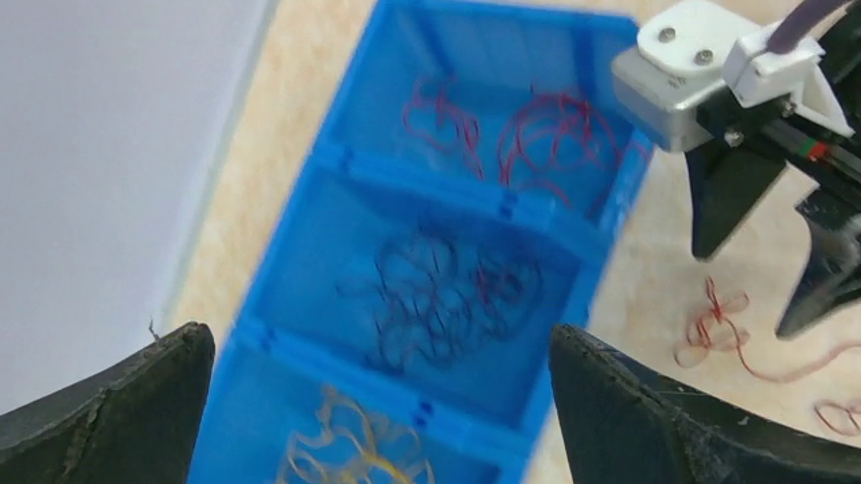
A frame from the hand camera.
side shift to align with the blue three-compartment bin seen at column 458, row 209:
right: 0.057 m
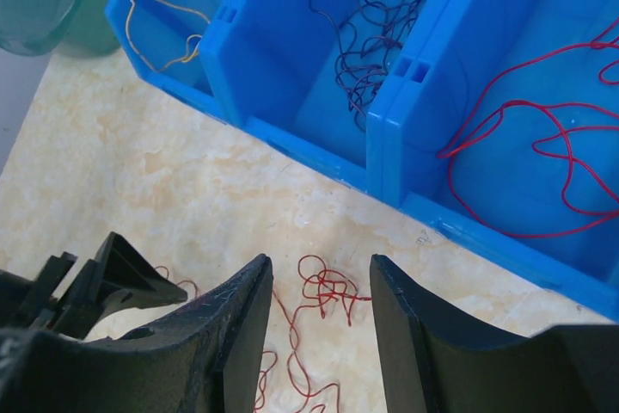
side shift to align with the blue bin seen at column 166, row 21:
left: 0.161 m
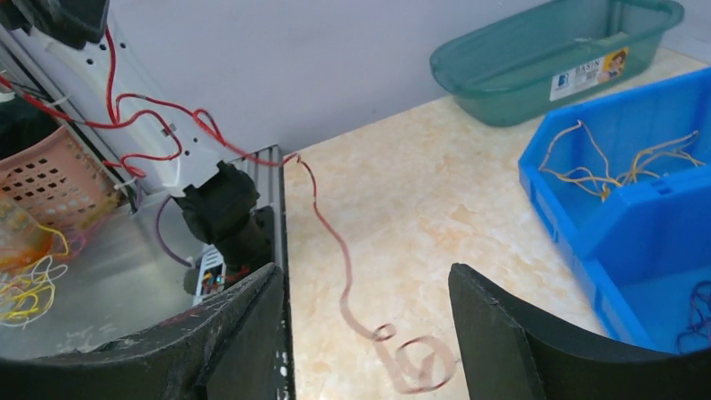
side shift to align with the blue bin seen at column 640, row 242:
right: 0.233 m
